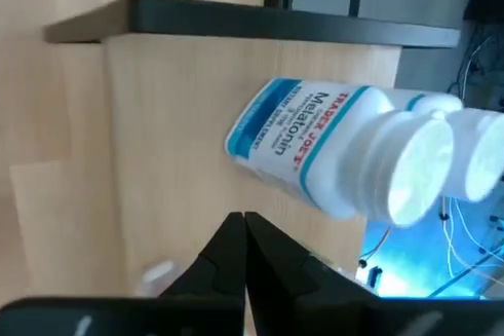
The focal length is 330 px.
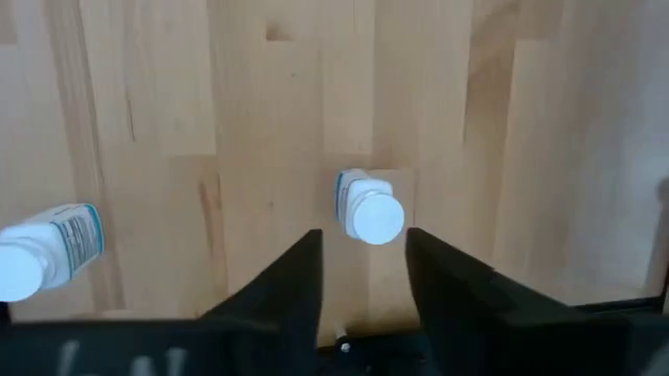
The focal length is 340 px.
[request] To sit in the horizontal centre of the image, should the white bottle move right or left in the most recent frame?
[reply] right
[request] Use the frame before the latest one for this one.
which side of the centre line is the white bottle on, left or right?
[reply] right
